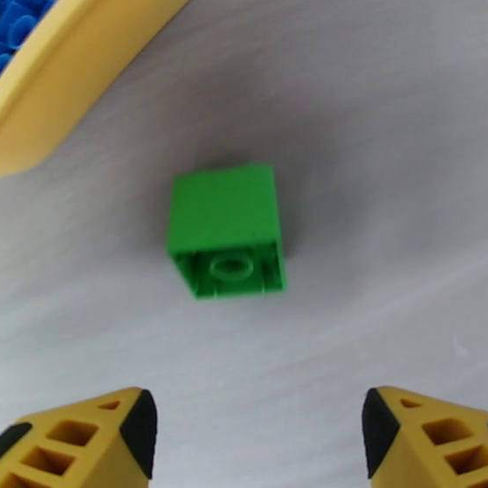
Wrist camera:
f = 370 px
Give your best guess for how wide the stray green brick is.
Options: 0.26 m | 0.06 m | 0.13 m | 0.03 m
0.03 m
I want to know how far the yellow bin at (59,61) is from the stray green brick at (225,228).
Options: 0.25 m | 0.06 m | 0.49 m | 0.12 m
0.06 m
